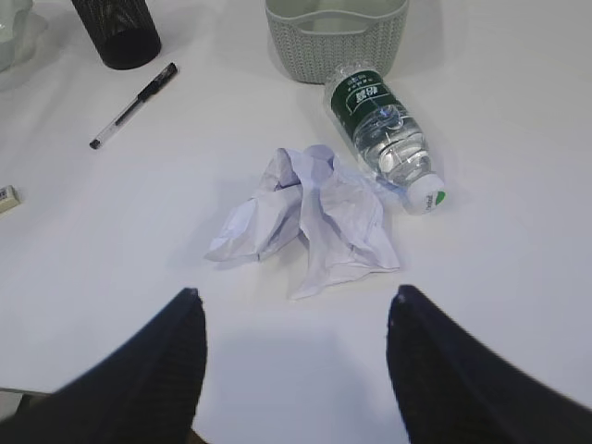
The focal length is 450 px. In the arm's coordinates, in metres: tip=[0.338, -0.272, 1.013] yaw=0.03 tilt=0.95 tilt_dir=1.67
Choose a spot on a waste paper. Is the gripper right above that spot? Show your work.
Waste paper: pixel (310, 217)
Going straight down, the gripper lands at: (325, 406)
Offset right in the picture ≈ -0.004 m
Offset up in the picture ≈ 0.135 m
Picture right, in the arm's axes = (cos(yaw), sin(yaw)) = (cos(0.03), sin(0.03)) = (1.000, 0.030)
Picture up, in the arm's axes = (-sin(yaw), cos(yaw)) = (-0.030, 1.000)
Move = offset right × picture right + offset up × picture up = -0.004 × (1.000, 0.030) + 0.135 × (-0.030, 1.000) = (-0.008, 0.135) m
Goal = tip + move = (0.338, -0.272) + (-0.008, 0.135) = (0.330, -0.137) m
Length of the move = √((-0.008)² + 0.135²) = 0.135 m
Lined up (within 0.02 m)? 0.135 ≥ 0.02, so no
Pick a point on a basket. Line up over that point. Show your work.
Basket: pixel (337, 28)
Going straight down, the gripper lands at: (325, 406)
Offset right in the picture ≈ 0.031 m
Offset up in the picture ≈ 0.339 m
Picture right, in the arm's axes = (cos(yaw), sin(yaw)) = (cos(0.03), sin(0.03)) = (1.000, 0.030)
Picture up, in the arm's axes = (-sin(yaw), cos(yaw)) = (-0.030, 1.000)
Move = offset right × picture right + offset up × picture up = 0.031 × (1.000, 0.030) + 0.339 × (-0.030, 1.000) = (0.021, 0.340) m
Goal = tip + move = (0.338, -0.272) + (0.021, 0.340) = (0.359, 0.068) m
Length of the move = √(0.021² + 0.340²) = 0.341 m
Lined up already (within 0.02 m)? 0.341 ≥ 0.02, so no
